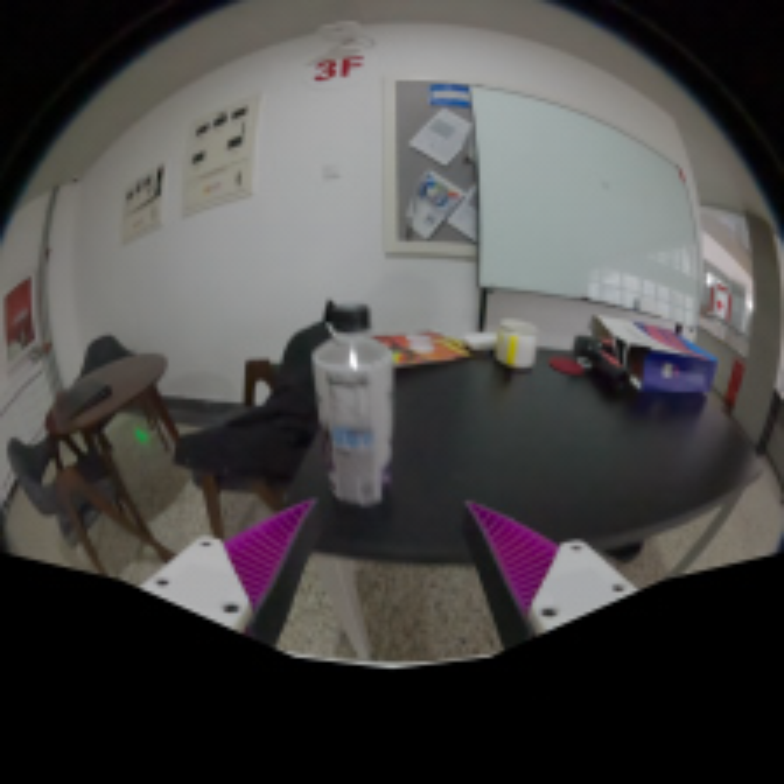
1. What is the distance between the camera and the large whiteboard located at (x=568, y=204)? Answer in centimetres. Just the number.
80.8
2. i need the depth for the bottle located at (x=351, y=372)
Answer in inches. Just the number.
9.0
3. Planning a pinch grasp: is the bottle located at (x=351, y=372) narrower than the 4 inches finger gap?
yes
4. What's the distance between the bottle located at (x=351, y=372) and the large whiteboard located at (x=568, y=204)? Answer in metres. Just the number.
1.103
